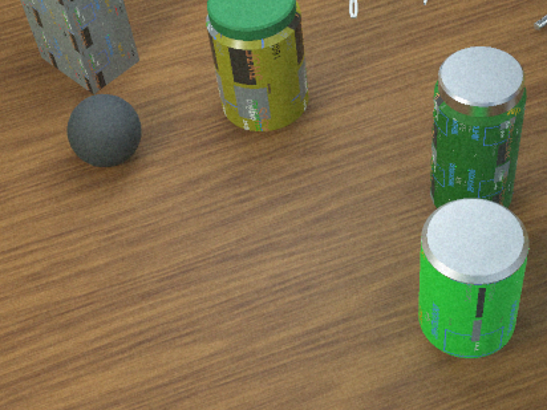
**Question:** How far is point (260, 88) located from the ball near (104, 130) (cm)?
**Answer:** about 14.2 centimeters

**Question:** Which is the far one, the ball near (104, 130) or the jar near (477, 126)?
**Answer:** the ball

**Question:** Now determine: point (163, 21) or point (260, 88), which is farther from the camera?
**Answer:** point (163, 21)

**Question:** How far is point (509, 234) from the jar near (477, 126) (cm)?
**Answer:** about 9.1 centimeters

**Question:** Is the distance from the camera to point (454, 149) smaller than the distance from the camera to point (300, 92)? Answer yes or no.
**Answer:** yes

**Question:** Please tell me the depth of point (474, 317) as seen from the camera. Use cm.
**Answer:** about 70.3 centimeters

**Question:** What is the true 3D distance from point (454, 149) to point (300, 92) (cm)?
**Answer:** about 18.9 centimeters

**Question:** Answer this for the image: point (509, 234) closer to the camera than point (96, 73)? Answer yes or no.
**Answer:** yes

